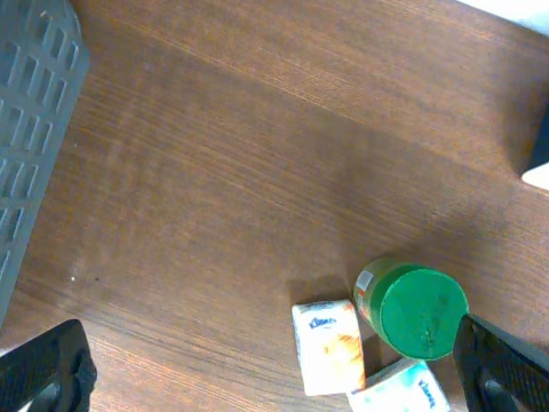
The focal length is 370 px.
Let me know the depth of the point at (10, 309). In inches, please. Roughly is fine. 13 in
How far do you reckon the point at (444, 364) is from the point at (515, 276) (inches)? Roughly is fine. 4 in
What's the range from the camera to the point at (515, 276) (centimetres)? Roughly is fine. 35 cm
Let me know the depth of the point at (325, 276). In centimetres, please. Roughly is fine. 35 cm
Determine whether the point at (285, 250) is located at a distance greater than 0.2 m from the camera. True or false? true
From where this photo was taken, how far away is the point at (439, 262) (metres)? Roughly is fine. 0.35 m
